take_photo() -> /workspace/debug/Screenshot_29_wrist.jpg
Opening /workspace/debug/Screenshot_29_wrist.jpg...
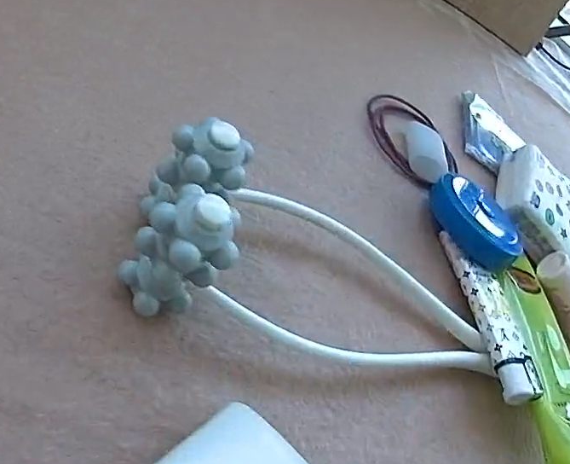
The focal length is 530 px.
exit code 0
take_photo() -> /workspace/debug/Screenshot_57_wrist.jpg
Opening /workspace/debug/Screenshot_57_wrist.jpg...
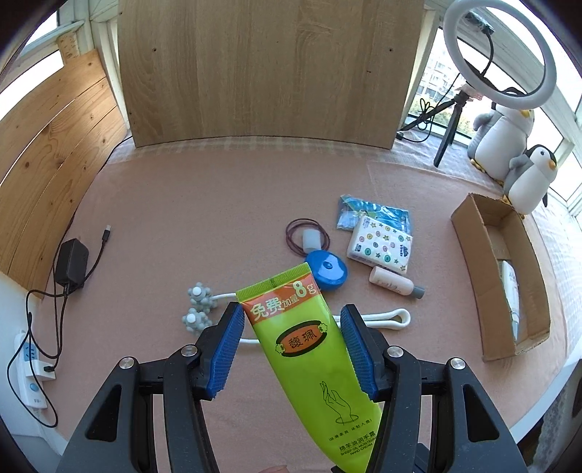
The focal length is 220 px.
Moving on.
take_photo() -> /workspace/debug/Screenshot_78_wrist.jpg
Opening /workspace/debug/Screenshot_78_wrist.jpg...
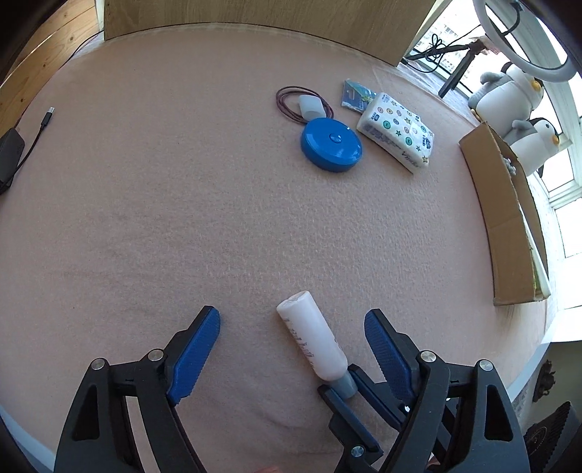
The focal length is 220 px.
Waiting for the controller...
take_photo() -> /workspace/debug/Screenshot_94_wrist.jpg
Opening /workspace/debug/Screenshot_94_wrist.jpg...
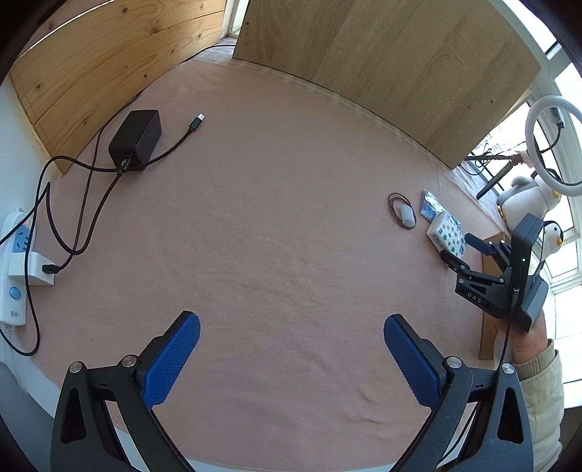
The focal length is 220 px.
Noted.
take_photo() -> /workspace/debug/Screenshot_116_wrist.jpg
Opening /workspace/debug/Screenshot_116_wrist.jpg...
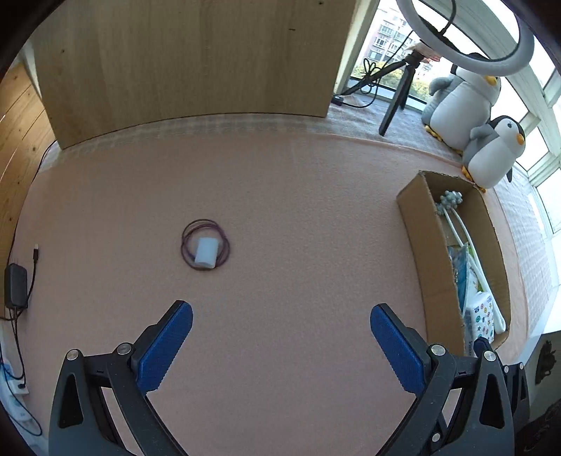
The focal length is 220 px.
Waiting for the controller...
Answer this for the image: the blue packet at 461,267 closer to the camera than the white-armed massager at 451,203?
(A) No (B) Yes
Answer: B
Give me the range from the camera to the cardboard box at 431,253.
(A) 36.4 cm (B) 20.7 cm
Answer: B
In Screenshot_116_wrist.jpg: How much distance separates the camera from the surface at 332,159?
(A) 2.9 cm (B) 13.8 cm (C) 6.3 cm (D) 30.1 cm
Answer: D
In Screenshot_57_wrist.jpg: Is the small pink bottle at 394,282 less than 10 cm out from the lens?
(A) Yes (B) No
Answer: B
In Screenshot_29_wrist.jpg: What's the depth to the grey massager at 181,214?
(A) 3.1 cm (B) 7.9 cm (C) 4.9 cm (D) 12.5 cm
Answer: D
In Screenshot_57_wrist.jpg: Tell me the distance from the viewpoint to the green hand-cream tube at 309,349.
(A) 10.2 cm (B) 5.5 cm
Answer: A
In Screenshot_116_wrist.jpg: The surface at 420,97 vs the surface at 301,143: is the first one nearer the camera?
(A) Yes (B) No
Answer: B
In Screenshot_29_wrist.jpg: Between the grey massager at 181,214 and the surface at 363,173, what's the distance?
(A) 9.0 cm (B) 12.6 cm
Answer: B
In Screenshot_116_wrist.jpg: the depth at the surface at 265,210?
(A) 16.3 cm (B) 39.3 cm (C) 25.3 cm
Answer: C
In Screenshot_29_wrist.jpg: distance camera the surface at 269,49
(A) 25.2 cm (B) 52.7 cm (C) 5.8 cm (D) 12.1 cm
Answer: A
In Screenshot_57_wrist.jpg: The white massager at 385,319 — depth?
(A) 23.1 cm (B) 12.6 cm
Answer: A
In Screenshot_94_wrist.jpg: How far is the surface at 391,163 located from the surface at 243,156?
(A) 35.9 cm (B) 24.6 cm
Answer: B
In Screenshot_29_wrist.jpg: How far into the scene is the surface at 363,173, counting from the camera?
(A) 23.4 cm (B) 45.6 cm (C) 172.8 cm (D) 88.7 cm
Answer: A
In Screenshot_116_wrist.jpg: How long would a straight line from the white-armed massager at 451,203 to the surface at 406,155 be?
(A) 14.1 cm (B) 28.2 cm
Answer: A
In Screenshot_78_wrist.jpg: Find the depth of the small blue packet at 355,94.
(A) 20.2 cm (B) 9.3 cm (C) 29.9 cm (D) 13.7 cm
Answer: A
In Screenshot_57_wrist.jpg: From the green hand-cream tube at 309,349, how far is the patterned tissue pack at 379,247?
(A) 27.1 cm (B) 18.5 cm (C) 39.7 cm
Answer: B
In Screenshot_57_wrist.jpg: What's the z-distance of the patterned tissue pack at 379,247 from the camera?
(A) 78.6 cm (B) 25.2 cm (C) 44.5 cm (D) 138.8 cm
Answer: B
